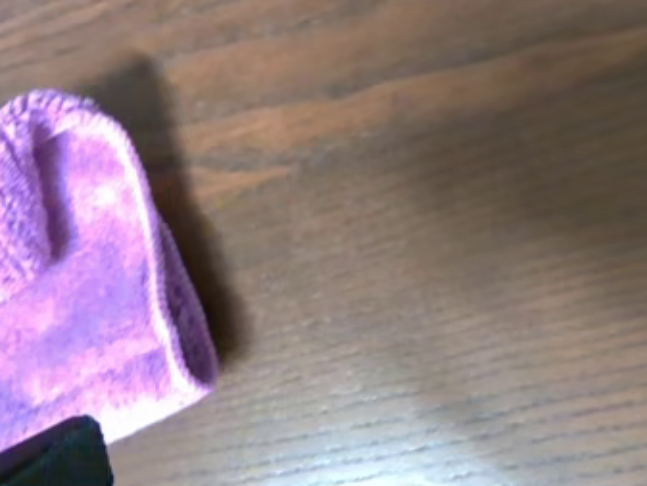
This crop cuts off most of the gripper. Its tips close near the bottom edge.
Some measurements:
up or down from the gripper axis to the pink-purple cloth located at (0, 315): down
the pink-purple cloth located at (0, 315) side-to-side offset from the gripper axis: 14.4 cm to the left
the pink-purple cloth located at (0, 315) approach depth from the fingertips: 11.6 cm
